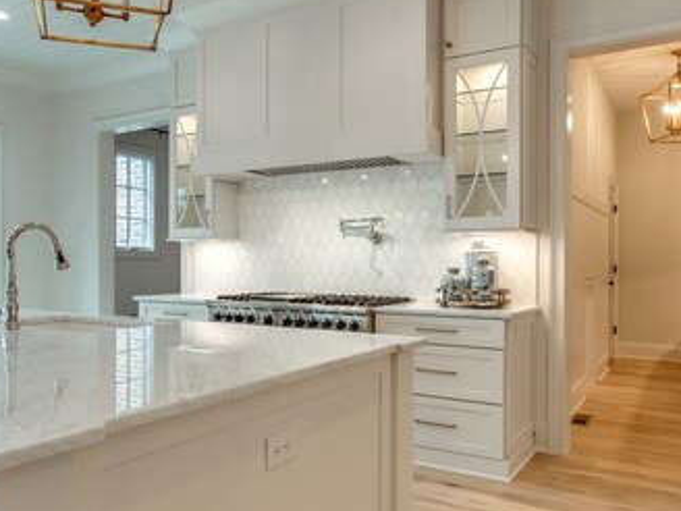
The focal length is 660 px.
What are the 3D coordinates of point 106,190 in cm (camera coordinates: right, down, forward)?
(-214, -60, 595)

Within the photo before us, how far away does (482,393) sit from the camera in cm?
345

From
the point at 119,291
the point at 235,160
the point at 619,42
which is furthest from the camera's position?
the point at 119,291

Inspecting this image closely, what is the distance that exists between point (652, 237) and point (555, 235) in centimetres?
420

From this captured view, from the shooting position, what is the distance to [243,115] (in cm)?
428

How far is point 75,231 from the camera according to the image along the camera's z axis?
6016 mm

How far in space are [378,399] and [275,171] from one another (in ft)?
8.61

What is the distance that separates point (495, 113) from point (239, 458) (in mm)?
2673

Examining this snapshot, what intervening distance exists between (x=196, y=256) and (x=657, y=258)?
5024 millimetres

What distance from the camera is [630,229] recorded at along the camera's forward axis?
745 cm

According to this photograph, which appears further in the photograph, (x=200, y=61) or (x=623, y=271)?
(x=623, y=271)

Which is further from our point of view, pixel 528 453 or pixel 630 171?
pixel 630 171

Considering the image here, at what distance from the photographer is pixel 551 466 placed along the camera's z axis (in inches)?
144

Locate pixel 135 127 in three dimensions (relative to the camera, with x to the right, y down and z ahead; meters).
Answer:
(-1.83, -1.15, 5.80)

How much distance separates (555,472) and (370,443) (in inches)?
75.4

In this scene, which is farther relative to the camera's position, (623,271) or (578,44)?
(623,271)

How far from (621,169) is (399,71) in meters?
4.72

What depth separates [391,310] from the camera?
11.8 ft

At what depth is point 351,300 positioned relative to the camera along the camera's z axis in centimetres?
396

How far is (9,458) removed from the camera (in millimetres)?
941

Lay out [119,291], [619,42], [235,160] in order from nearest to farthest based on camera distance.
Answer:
1. [619,42]
2. [235,160]
3. [119,291]

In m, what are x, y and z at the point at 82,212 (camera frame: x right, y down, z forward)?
(-2.37, -0.40, 5.97)

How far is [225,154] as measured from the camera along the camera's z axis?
4.38 m
